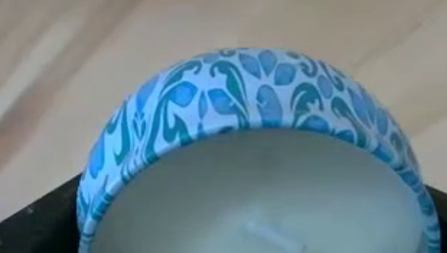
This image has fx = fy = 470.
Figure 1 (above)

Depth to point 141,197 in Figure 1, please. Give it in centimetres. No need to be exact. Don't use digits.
Eight centimetres

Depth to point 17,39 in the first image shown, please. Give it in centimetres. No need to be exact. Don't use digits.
Eighteen centimetres

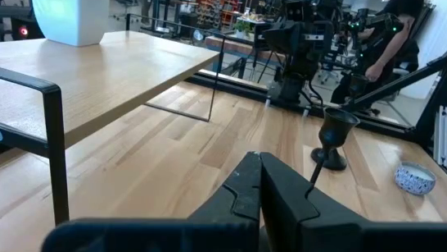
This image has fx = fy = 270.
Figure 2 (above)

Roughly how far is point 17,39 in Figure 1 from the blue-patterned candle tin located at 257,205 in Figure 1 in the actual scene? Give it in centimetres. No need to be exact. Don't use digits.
Fourteen centimetres

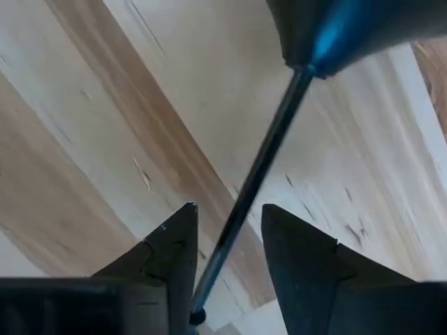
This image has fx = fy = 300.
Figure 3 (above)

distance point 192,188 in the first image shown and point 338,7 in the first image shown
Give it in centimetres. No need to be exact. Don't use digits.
Twelve centimetres

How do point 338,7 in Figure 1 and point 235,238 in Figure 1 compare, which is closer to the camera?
Point 235,238 in Figure 1

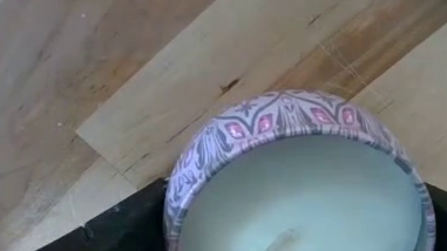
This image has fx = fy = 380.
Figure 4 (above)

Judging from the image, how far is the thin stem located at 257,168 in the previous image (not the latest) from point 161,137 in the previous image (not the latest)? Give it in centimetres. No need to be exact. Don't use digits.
Four centimetres

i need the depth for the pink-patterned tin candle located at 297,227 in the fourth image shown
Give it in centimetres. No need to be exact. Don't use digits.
Eight centimetres

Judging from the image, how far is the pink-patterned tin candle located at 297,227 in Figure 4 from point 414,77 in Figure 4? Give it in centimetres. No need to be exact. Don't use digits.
Five centimetres

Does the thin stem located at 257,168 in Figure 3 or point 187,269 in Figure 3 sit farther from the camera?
The thin stem located at 257,168 in Figure 3

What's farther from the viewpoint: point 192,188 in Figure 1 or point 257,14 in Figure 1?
Point 257,14 in Figure 1

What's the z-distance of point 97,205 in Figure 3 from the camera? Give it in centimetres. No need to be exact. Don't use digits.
Twelve centimetres

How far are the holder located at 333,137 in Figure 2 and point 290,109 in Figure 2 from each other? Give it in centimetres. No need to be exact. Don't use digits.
Fifty-two centimetres

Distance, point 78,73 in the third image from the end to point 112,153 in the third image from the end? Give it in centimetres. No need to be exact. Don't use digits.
Seventeen centimetres

